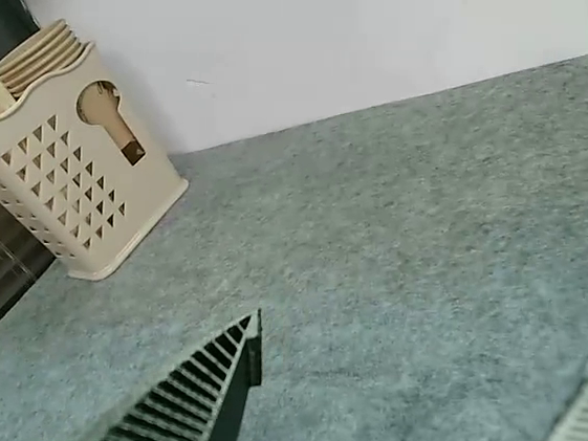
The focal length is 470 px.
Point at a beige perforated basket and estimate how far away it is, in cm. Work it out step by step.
Position in the image: (64, 157)
Edges: (21, 99), (126, 255)
Size in the image = √((126 - 21)² + (255 - 99)²) = 188 px
Real size ≈ 14.7 cm
Distance = focal length × real size / size in the image = 470 × 14.7 / 188 = 36.8 cm
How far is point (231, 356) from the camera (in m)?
0.11
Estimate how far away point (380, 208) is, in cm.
32.2
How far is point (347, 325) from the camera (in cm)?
25.7
